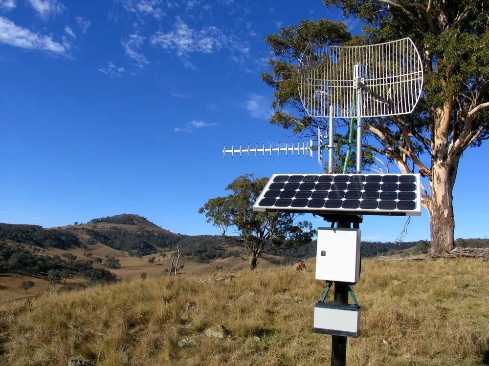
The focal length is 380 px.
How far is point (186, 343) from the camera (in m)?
6.23
